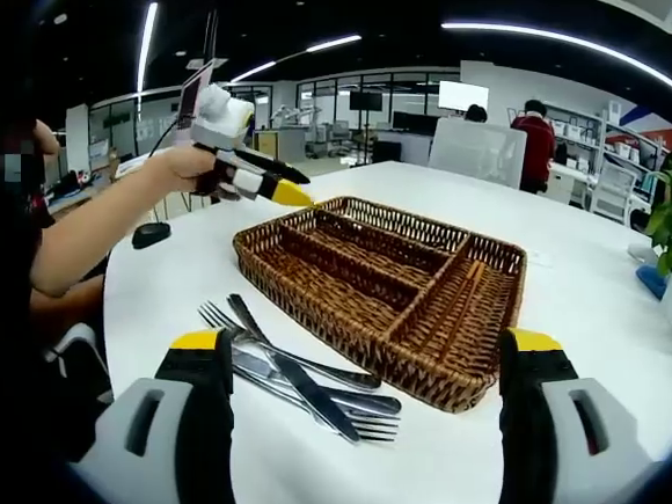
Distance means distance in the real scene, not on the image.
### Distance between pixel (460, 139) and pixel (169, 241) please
My estimate is 118.5 cm.

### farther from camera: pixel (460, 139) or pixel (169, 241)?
Pixel (460, 139) is farther.

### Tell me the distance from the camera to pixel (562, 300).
Maybe 25.5 cm.

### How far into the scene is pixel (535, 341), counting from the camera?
I'd estimate 7.4 cm.

